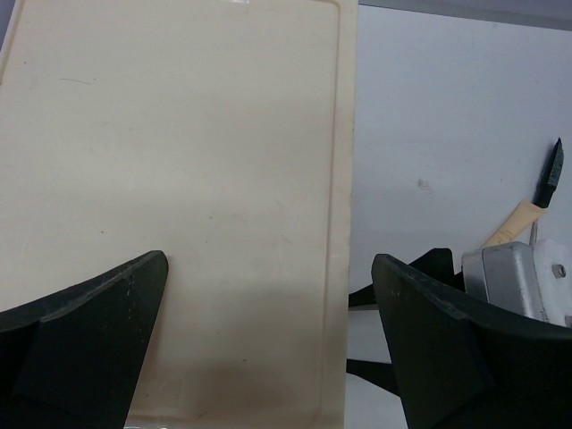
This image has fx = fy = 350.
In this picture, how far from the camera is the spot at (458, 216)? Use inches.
17 inches
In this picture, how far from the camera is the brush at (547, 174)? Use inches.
17 inches
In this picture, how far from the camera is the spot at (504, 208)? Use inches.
17 inches
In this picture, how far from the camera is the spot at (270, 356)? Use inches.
6 inches
